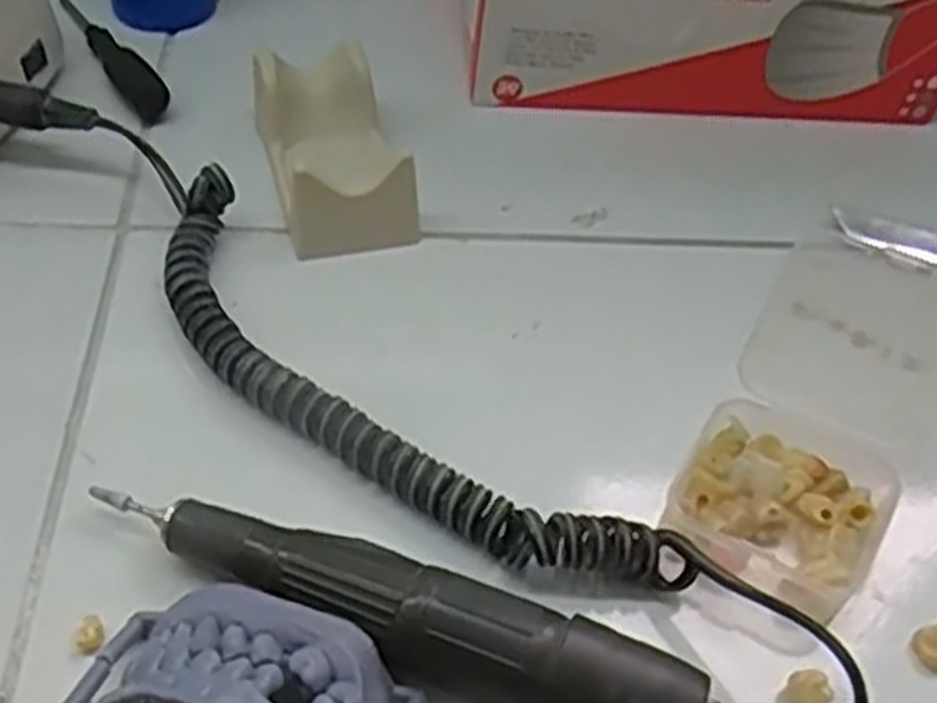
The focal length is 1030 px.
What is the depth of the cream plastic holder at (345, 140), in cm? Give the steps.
Opposite edges: (268, 50), (332, 257)
Actual size ≈ 8.3 cm
Size in pixels = sqrt((332 - 268)^2 + (257 - 50)^2) = 217 px
Depth = focal length * actual size / size in pixels = 1030 * 8.3 / 217 = 39.4 cm
